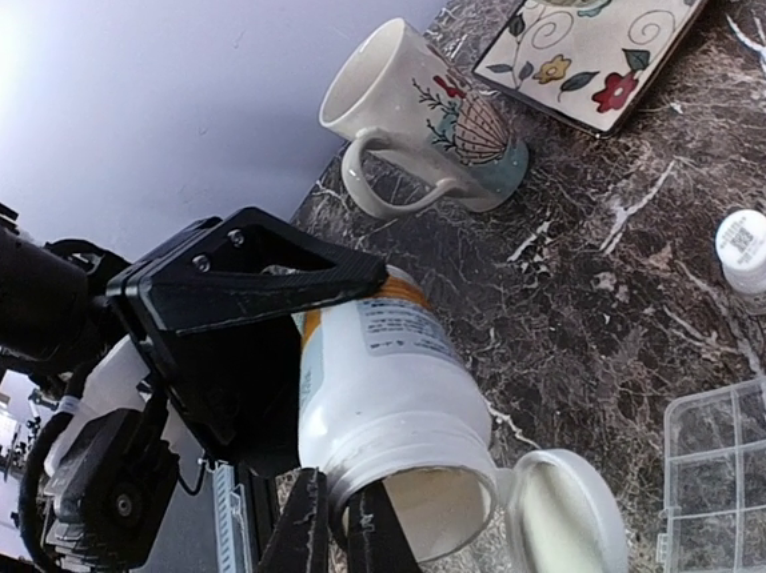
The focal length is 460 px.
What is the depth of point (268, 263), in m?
0.183
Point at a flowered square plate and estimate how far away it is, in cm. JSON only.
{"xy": [582, 65], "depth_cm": 29.2}
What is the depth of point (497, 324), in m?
0.280
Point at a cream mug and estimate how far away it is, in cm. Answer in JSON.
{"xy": [398, 100], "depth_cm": 26.2}
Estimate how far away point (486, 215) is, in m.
0.336
